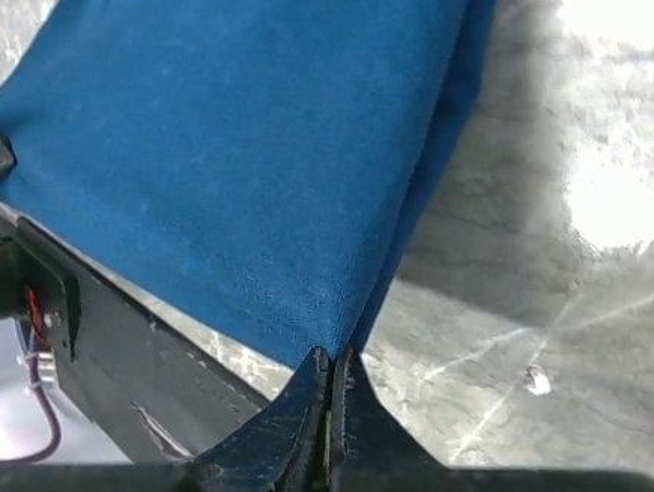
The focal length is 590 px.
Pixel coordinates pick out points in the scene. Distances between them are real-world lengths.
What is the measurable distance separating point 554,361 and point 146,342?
0.261 m

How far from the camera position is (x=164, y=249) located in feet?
0.711

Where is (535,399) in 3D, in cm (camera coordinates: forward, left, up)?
(17.0, -6.2, -4.6)

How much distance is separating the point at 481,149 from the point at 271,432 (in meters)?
0.111

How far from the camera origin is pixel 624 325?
0.147 metres

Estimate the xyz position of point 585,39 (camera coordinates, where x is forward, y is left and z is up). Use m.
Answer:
(0.144, -0.063, 0.050)

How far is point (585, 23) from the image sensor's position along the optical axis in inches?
5.64

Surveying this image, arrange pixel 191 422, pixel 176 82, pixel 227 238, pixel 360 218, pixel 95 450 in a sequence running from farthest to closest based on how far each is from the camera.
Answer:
1. pixel 95 450
2. pixel 191 422
3. pixel 176 82
4. pixel 227 238
5. pixel 360 218

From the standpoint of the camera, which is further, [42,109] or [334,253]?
[42,109]

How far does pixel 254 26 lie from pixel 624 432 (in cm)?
17.1

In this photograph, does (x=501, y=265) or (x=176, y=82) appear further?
(x=176, y=82)

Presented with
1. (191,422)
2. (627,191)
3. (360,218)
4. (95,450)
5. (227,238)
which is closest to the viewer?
(627,191)

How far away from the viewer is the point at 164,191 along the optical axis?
22.0cm

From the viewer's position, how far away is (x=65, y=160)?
0.835 ft

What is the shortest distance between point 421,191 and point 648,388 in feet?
0.263

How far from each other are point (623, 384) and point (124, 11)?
0.797ft

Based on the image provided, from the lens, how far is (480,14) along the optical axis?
0.160m

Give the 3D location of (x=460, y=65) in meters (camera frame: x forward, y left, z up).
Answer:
(0.165, -0.037, 0.050)

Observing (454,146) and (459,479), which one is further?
(454,146)

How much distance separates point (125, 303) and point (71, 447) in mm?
216

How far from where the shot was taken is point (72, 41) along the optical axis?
28.4 cm

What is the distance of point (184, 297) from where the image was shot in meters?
0.218

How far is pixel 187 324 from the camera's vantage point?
1.058ft
